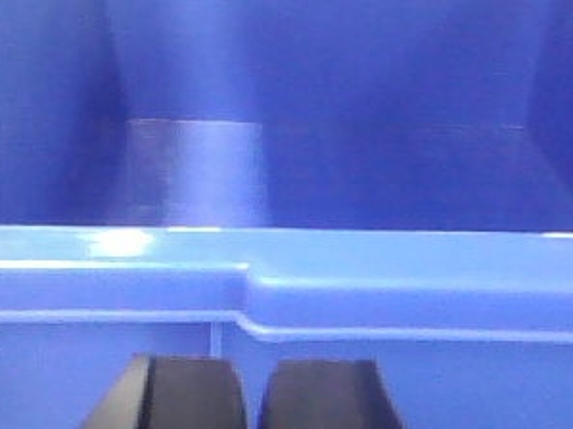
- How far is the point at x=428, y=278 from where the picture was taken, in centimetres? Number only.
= 21
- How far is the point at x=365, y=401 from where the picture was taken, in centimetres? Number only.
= 10
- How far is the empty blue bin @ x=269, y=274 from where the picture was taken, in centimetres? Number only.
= 21
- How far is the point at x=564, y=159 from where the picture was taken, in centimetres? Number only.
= 62
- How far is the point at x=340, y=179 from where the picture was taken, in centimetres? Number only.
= 61
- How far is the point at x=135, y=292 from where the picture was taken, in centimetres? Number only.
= 21
